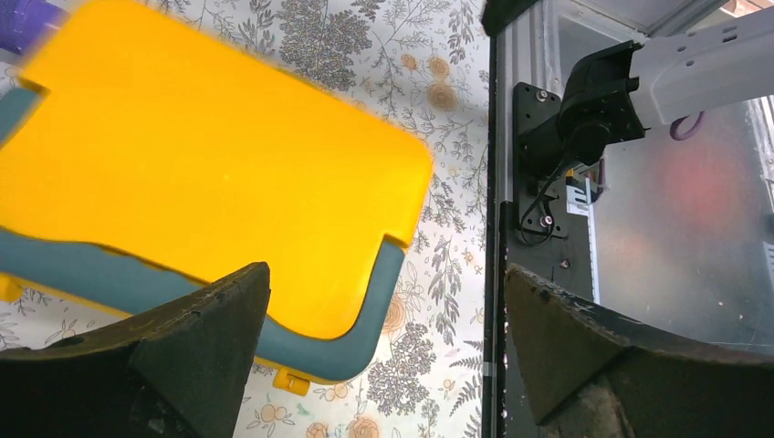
sideways alignment to the purple tube at [23, 25]:
27.1 centimeters to the left.
end effector to the purple tube at [23, 25] axial:
21.9 centimeters.
